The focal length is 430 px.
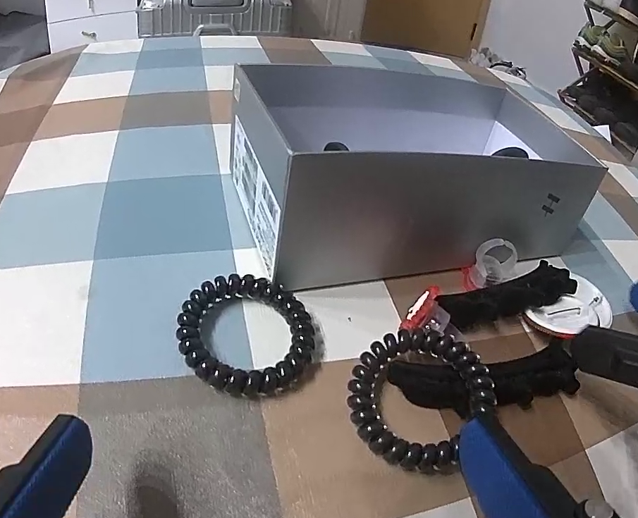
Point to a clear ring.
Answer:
[496, 258]

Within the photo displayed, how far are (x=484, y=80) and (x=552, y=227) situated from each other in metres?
0.351

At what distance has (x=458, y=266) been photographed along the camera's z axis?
0.208 m

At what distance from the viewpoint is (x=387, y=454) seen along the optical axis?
12.9cm

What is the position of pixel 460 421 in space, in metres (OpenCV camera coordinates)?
(0.054, 0.059, 0.147)

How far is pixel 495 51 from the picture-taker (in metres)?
2.044

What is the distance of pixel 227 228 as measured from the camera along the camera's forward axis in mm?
201

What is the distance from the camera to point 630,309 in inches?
8.58

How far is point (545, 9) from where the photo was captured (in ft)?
5.367

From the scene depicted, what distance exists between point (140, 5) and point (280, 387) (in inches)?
52.83

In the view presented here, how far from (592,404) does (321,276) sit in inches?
5.49

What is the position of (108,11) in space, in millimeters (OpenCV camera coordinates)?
(-700, -890, 1209)

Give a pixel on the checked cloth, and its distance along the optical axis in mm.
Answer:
[49,254], 171 mm

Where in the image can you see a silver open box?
(416, 196)

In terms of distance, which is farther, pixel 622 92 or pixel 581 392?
pixel 622 92

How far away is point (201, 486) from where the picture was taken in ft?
0.377

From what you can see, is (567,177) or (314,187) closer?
(314,187)

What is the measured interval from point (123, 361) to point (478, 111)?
253mm

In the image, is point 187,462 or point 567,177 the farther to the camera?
point 567,177

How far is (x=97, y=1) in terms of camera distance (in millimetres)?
1165
